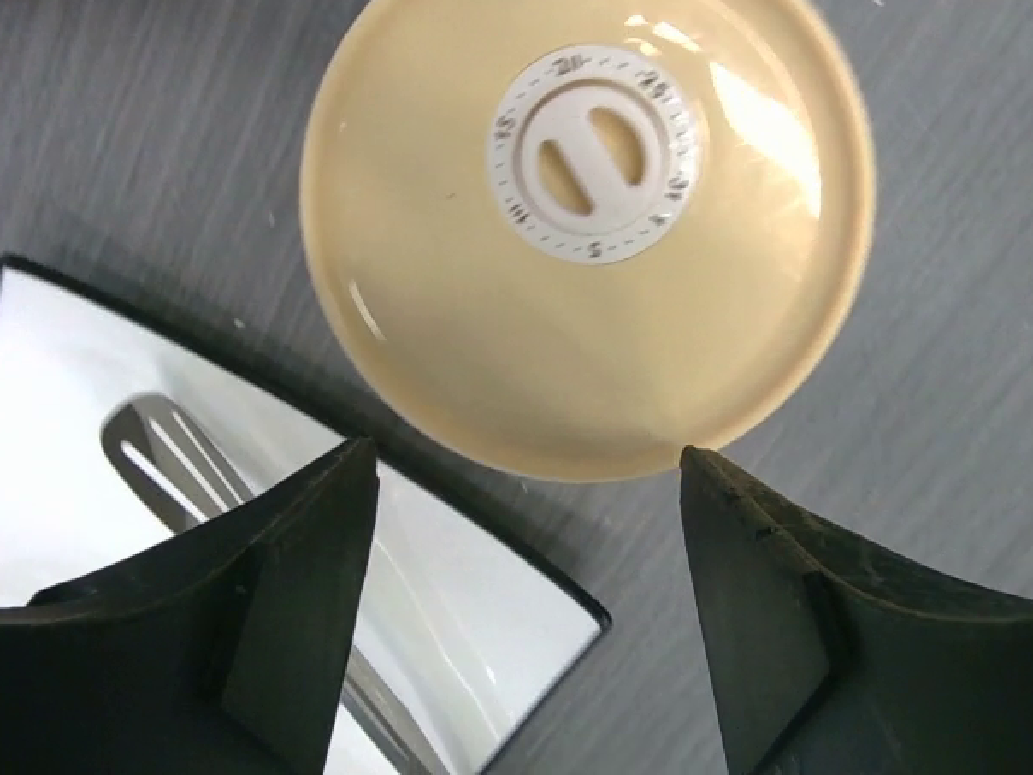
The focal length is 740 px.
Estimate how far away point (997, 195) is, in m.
0.21
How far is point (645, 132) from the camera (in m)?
0.14
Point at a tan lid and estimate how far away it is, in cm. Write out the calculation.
Pixel: (596, 106)
Endpoints: (301, 217), (871, 217)
Size in the image = 871 - 301 = 570 px
Real size ~ 11.2 cm
Distance from the camera = focal length * real size / size in the image = 740 * 11.2 / 570 = 14.5 cm
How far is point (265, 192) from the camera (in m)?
0.23
